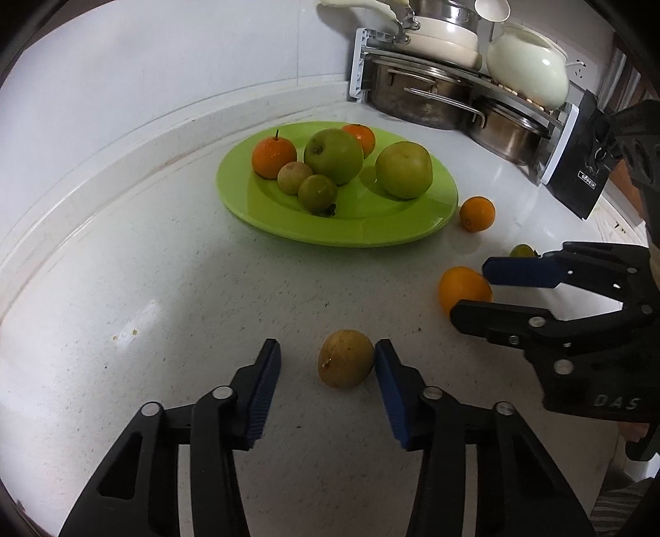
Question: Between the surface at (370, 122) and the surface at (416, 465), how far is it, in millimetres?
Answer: About 426 millimetres.

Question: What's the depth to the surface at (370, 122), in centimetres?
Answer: About 34.6 centimetres.

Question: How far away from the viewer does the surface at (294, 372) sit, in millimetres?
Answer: About 122 millimetres.

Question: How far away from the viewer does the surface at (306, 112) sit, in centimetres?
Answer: About 35.9 centimetres.

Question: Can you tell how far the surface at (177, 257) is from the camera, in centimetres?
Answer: About 16.2 centimetres.

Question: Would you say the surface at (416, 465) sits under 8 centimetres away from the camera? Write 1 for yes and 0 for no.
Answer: 0

